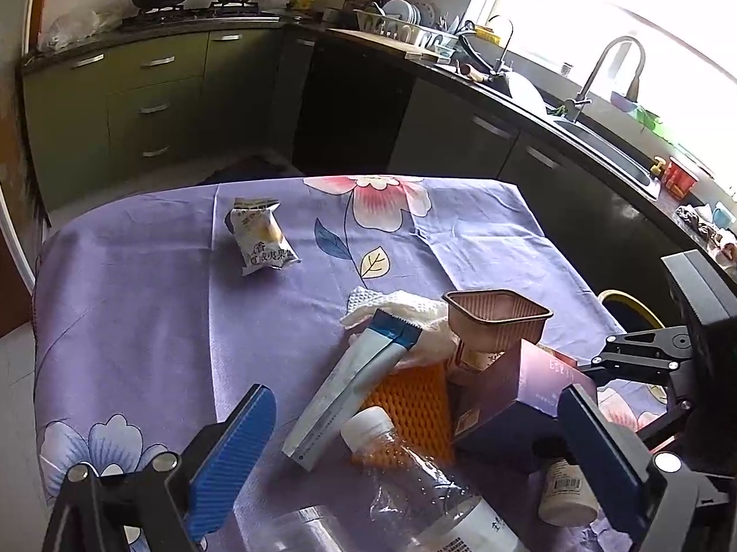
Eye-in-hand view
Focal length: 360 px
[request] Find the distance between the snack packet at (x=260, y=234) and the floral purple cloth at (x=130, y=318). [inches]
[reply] 5.4in
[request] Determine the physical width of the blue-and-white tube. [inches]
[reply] 1.1in
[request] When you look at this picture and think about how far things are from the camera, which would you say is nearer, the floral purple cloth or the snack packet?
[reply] the floral purple cloth
